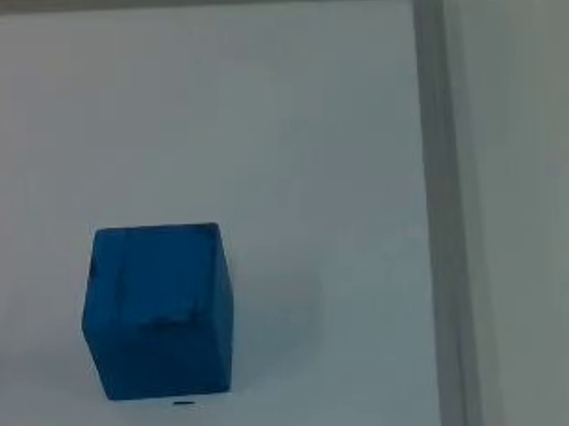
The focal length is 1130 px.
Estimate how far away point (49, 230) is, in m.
0.518
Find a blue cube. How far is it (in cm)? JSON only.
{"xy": [156, 323], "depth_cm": 41.6}
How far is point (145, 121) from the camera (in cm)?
56.5
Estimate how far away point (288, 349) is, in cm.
46.9
